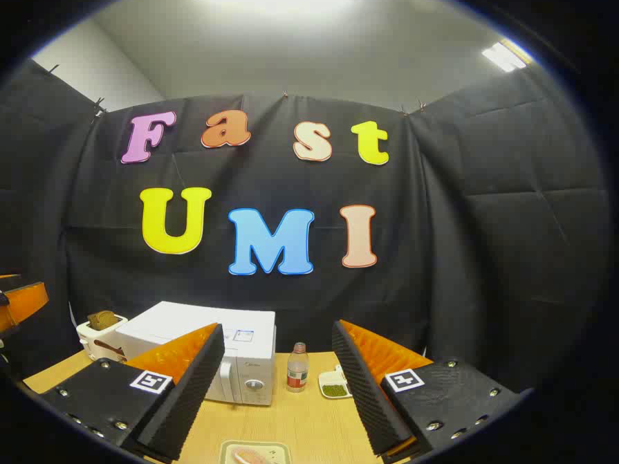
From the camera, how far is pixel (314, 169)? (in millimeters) It's 932 millimeters away.
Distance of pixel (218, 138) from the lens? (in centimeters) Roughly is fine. It's 85 centimeters away.
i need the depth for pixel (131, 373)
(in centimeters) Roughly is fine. 5 centimeters, roughly.
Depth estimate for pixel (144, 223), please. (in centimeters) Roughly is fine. About 75 centimeters from the camera.
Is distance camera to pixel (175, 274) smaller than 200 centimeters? yes
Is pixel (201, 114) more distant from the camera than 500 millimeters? yes
